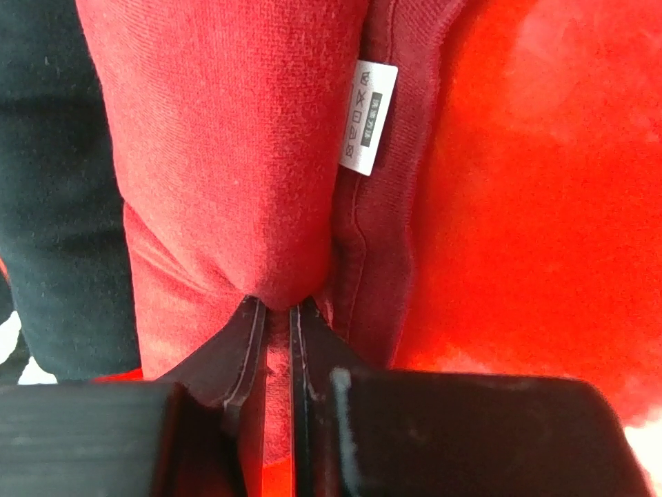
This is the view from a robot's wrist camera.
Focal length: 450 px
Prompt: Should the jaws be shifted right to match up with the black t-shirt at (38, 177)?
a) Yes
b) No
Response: b

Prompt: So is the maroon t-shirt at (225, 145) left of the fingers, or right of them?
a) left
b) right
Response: a

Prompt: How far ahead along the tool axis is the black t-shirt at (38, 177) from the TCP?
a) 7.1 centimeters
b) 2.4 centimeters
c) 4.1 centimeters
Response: c

